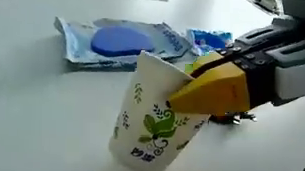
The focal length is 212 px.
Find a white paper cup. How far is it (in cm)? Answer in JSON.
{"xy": [150, 129], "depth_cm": 14.3}
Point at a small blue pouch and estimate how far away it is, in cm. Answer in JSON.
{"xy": [210, 39], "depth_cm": 41.5}
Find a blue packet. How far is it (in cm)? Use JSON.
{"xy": [121, 44], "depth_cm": 31.2}
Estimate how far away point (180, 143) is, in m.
0.150
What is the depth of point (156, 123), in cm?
14.0
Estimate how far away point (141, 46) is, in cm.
32.5
